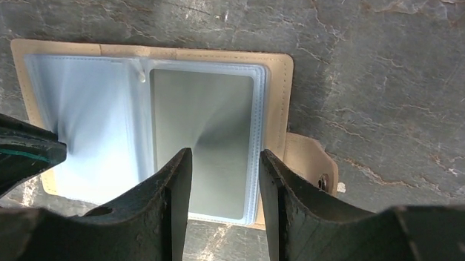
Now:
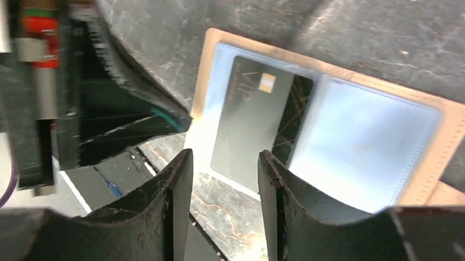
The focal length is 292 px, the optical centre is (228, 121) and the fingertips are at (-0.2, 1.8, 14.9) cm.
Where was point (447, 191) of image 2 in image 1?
[297, 140]
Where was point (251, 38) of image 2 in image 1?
[65, 41]
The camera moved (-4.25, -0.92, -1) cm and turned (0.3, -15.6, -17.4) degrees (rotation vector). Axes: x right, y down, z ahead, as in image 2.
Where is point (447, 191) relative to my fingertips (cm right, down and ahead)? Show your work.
In image 1: (297, 140)
Lens distortion: small
Without the rotation = (297, 140) rotated by (-0.3, 15.6, 17.4) degrees = (377, 178)
Disparity in x = 377 − 447 = -70 px
Pixels from centre = 377 − 228 = 149 px
Depth = (focal length × move right − pixels from centre × move ahead) / disparity = (292 × (-4.25) − 149 × (-1)) / (-70) = (-1241 − (-149)) / (-70) = -1092 / (-70) = 15.6 cm
Right of the camera ≈ 11.9 cm
Down from the camera ≈ 3.8 cm
From the fingertips = (right, down, depth) − fingertips = (11.9, 3.8, 15.6) − (-0.2, 1.8, 14.9) = (12.1, 2.0, 0.7) cm
Between the fingers? no
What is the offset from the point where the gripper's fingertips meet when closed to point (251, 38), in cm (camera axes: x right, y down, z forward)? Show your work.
In image 1: (65, 41)
Lens distortion: small
Without the rotation = (65, 41) rotated by (-0.3, 15.6, 17.4) degrees = (184, 20)
Disparity in x = 184 − 251 = -67 px
Pixels from centre = 184 − 228 = -44 px
Depth = (focal length × move right − pixels from centre × move ahead) / disparity = (292 × (-4.25) − (-44) × (-1)) / (-67) = (-1241 − 44) / (-67) = -1285 / (-67) = 19.2 cm
Right of the camera = (x − centre x) × depth / focal length = (251 − 228) × 19.2 / 292 = 1.5 cm
Down from the camera = (y − centre y) × depth / focal length = (38 − 121) × 19.2 / 292 = -5.5 cm
From the fingertips = (right, down, depth) − fingertips = (1.5, -5.5, 19.2) − (-0.2, 1.8, 14.9) = (1.7, -7.3, 4.3) cm
Between the fingers? no
